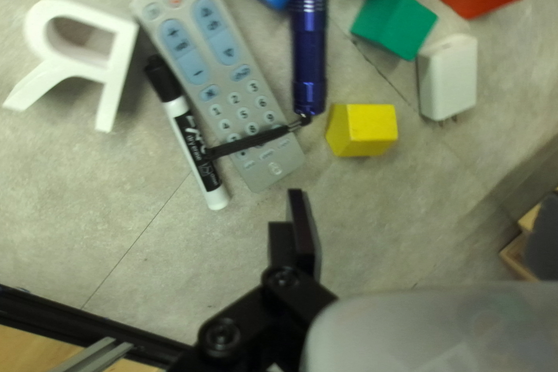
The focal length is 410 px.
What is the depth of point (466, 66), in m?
0.31
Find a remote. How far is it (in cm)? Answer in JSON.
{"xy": [185, 19], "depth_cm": 23.8}
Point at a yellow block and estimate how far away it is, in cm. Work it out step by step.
Pixel: (363, 123)
Endpoints: (327, 130), (397, 130)
Size in the image = 397 - 327 = 70 px
True size: about 5.1 cm
Depth = focal length * true size / size in the image = 410 * 5.1 / 70 = 29.9 cm
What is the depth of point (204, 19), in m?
0.24
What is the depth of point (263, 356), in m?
0.10
